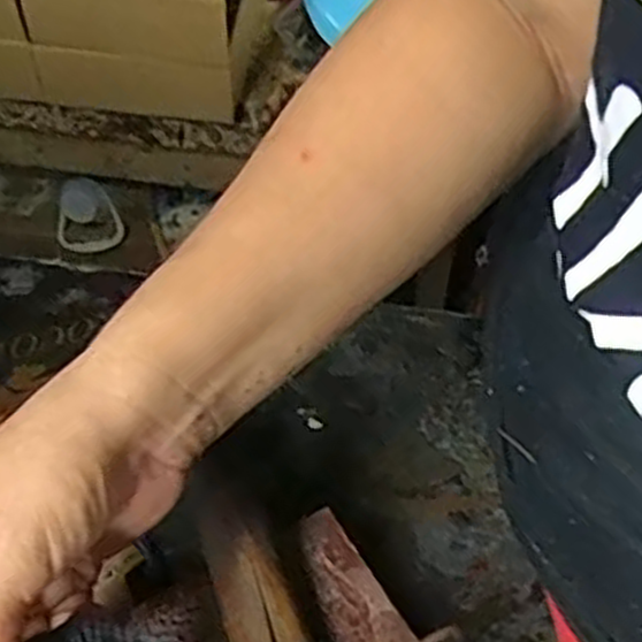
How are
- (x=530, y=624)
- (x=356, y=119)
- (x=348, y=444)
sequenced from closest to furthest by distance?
1. (x=356, y=119)
2. (x=530, y=624)
3. (x=348, y=444)

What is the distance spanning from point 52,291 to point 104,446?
239 millimetres

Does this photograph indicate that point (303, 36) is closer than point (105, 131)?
Yes

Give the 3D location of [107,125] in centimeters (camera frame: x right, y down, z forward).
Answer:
(-23.4, -20.9, 102.6)

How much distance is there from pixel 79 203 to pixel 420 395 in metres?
0.850

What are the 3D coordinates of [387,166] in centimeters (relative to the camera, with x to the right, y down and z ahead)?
(2.3, -5.2, 32.3)

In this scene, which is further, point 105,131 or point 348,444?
point 105,131

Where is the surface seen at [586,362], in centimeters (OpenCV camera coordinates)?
(8.0, 1.3, 27.5)

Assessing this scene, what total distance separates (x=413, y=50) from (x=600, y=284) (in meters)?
0.109

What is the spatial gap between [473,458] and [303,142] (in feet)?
0.603

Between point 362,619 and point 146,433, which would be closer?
point 146,433

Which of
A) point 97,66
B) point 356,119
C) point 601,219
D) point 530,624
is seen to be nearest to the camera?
point 601,219

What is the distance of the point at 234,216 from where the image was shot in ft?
1.031

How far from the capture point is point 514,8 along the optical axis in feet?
1.103

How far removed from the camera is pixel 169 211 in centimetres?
116.8

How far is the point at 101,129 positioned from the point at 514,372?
0.796m

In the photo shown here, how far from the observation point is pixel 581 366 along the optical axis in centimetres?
28.0

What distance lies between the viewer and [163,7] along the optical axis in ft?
2.879

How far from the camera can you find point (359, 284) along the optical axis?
0.330 metres

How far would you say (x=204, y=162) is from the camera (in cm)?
104.4

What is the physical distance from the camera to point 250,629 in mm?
311

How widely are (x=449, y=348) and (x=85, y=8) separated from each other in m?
0.585

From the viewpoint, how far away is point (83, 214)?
1.209 meters
